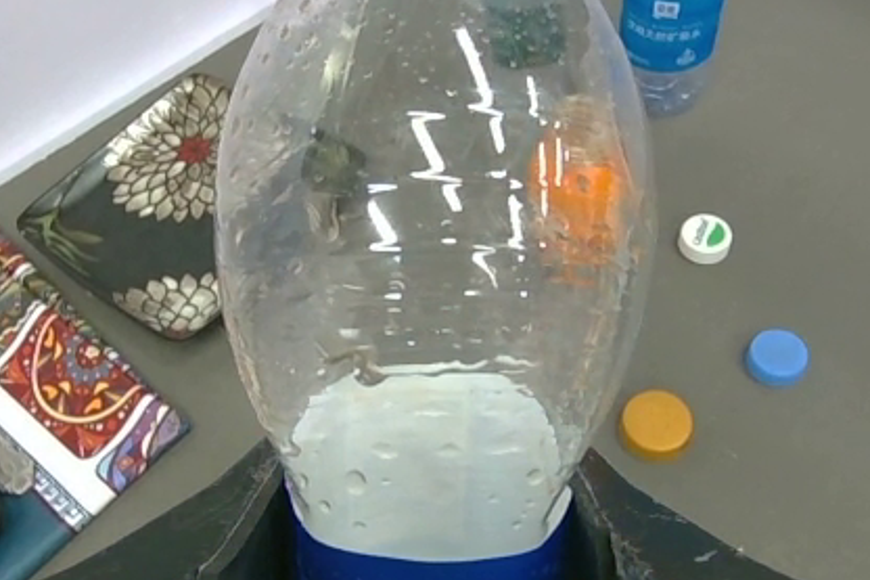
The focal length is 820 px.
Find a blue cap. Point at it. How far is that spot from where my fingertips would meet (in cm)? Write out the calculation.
Where the fingertips would meet: pixel (425, 437), depth ≈ 14.9 cm
Blue cap: pixel (779, 352), depth ≈ 47.4 cm
Ahead = object depth − fingertip depth = 47.4 − 14.9 = 32.5 cm
Right of the fingertips ≈ 20.7 cm
Down from the fingertips ≈ -0.7 cm
Straight-line distance = √(ahead² + right² + down²) = √(32.5² + 20.7² + (-0.7)²) = 38.5 cm
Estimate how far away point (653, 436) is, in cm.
45.3
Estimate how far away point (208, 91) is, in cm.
64.2
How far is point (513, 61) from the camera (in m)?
0.09
